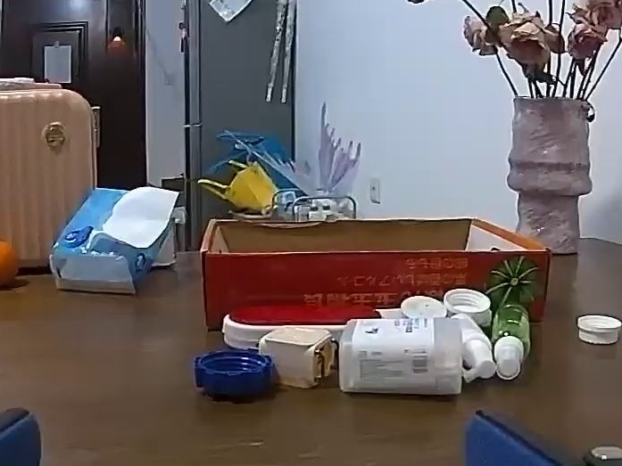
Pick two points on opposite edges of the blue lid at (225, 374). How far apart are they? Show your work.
Physical span: about 5.6 cm
Edges: (194, 374), (277, 374)
Apparent span = 277 - 194 = 83 px
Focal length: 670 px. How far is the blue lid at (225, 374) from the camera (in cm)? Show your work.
Depth = focal length * physical span / apparent span = 670 * 5.6 / 83 = 45.2 cm
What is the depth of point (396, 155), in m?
2.156
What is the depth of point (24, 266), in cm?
83.7
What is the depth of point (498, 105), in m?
1.486
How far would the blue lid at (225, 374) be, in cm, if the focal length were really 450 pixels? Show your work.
Depth = focal length * physical span / apparent span = 450 * 5.6 / 83 = 30.4 cm
